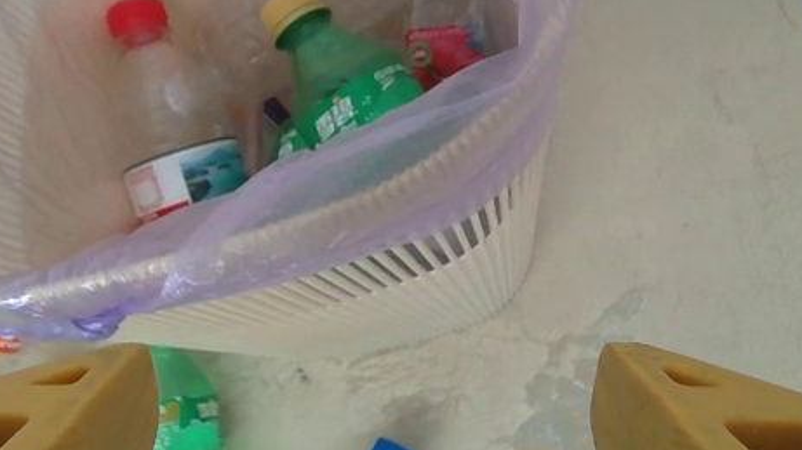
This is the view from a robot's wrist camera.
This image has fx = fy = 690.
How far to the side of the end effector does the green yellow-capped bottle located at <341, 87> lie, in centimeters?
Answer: Estimate: 1.6 centimetres left.
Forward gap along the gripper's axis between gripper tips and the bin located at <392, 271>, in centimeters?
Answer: That'd be 10.7 centimetres.
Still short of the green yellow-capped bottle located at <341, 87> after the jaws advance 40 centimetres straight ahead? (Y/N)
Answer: N.
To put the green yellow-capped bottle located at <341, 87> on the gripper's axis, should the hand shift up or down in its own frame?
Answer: You'd move down.
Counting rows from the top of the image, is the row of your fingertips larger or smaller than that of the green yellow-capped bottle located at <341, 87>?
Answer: The row number is larger for the fingertips.
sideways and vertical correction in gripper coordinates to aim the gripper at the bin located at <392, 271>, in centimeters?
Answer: It's 0.5 centimetres right and 6.7 centimetres down.
